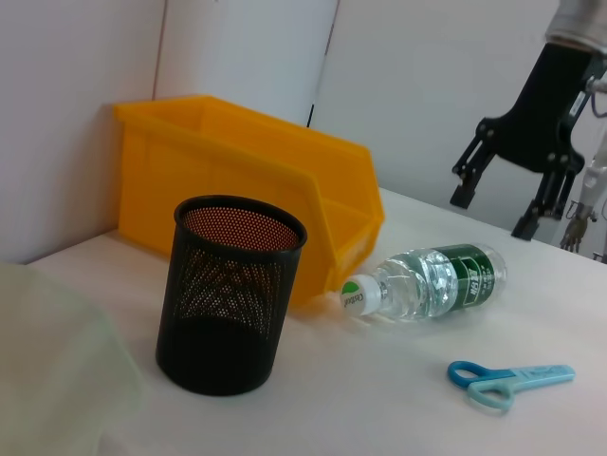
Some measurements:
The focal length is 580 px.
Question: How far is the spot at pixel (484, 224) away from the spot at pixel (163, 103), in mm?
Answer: roughly 487 mm

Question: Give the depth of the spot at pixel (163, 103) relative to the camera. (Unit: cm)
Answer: roughly 52.6 cm

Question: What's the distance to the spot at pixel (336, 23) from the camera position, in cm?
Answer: roughly 85.7 cm

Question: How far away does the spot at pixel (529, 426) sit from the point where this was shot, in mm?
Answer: roughly 406 mm

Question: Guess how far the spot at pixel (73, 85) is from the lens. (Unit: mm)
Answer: roughly 435 mm

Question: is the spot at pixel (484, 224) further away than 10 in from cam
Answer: yes

